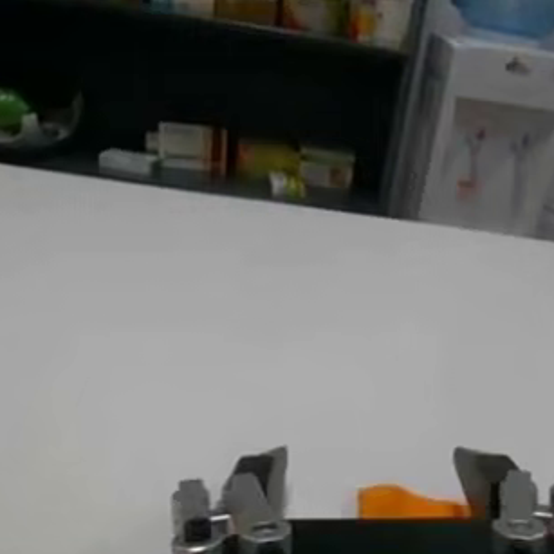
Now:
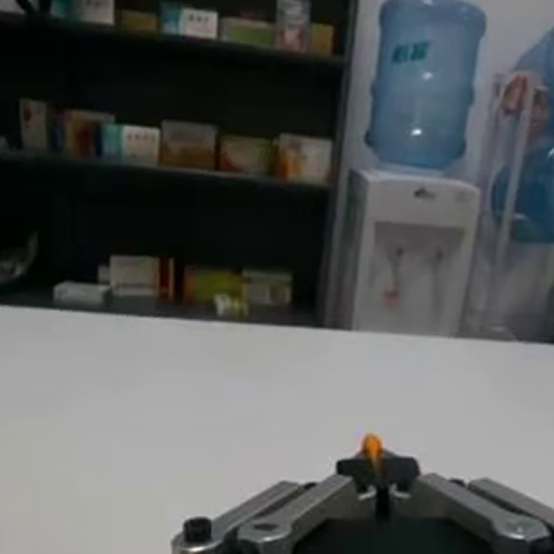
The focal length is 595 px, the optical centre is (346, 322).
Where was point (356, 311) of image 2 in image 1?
[424, 201]
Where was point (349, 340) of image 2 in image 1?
[440, 238]
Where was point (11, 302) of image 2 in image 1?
[55, 167]
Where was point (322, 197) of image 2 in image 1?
[395, 65]
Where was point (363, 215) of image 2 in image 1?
[443, 89]
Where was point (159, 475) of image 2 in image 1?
[197, 416]
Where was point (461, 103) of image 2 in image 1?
out of view
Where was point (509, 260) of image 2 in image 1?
out of view
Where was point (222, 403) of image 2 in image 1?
[283, 313]
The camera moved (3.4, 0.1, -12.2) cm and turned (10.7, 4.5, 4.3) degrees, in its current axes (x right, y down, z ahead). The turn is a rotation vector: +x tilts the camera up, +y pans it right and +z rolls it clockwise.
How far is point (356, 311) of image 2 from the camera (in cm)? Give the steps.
Same point in image 1: (424, 201)
Lens distortion: small
With the camera's turn undone = (424, 201) rotated by (-10.7, -4.5, -4.3) degrees = (371, 311)
Disparity in x = 371 − 356 = 15 px
Pixels from centre = 371 − 346 = 25 px
Depth = (focal length × move right − pixels from centre × move ahead) / disparity = (595 × 3.4 − 25 × (-12.2)) / 15 = (2023 − (-305)) / 15 = 2328 / 15 = 155.2 cm
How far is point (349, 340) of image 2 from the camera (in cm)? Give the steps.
Same point in image 1: (440, 238)
Lens distortion: small
With the camera's turn undone = (440, 238) rotated by (-10.7, -4.5, -4.3) degrees = (390, 345)
Disparity in x = 390 − 349 = 41 px
Pixels from centre = 390 − 346 = 44 px
Depth = (focal length × move right − pixels from centre × move ahead) / disparity = (595 × 3.4 − 44 × (-12.2)) / 41 = (2023 − (-536.8)) / 41 = 2559.8 / 41 = 62.4 cm
